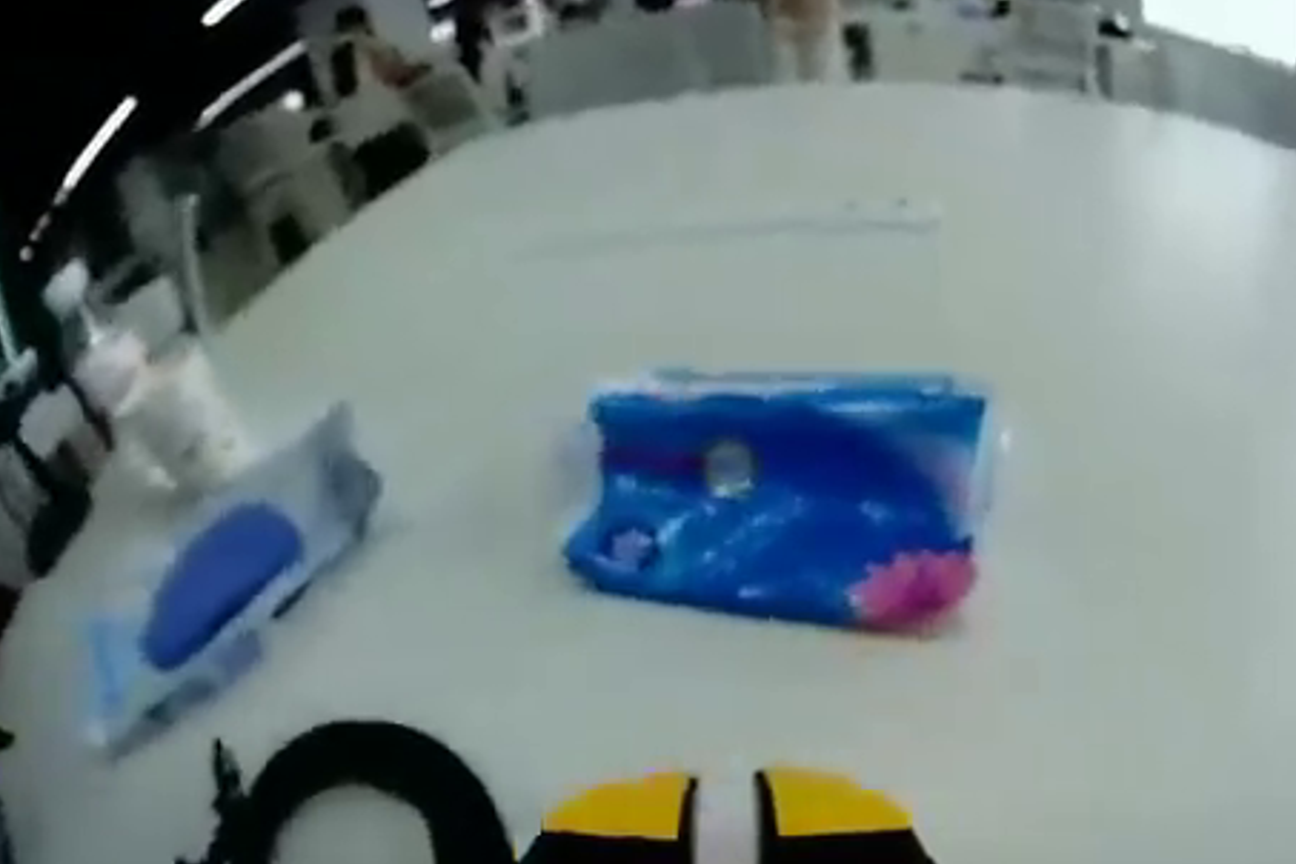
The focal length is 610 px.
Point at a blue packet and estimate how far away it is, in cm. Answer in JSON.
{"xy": [779, 493], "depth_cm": 19.6}
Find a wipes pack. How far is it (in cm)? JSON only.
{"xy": [221, 585], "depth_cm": 21.1}
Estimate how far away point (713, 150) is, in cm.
52.7
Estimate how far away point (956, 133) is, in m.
0.492
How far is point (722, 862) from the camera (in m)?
0.129
